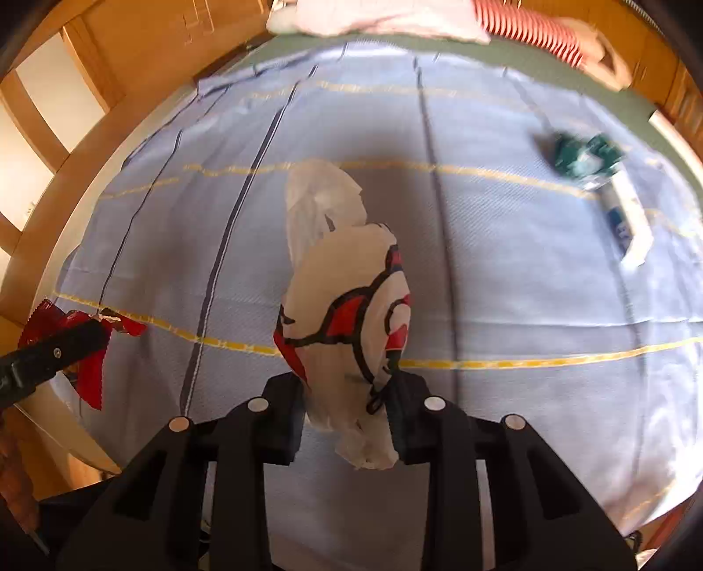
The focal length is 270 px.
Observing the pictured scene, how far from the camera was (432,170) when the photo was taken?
0.662 ft

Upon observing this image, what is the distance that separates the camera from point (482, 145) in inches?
8.35

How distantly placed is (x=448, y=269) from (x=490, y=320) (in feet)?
0.138

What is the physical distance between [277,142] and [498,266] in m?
0.230

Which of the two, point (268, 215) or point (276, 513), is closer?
point (276, 513)

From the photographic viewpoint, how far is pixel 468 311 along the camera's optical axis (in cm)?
15.1

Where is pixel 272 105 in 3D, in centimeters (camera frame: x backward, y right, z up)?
(-27.8, -9.6, 22.8)

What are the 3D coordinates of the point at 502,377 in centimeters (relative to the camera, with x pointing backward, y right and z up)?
(-13.2, 8.9, -5.3)

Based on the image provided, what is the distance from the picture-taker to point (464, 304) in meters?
0.154

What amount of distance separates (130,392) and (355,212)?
0.211 m

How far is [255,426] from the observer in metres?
0.069

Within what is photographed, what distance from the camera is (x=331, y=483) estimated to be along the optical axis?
0.119m

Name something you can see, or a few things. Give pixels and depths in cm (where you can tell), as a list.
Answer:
- blanket (505,272): 15.8 cm
- crumpled green wrapper (584,156)

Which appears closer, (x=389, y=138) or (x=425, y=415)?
(x=425, y=415)

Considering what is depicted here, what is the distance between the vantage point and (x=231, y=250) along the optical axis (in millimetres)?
189

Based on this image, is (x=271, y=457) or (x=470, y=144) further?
(x=470, y=144)

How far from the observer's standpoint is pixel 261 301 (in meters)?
0.169

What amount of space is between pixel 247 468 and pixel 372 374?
53mm
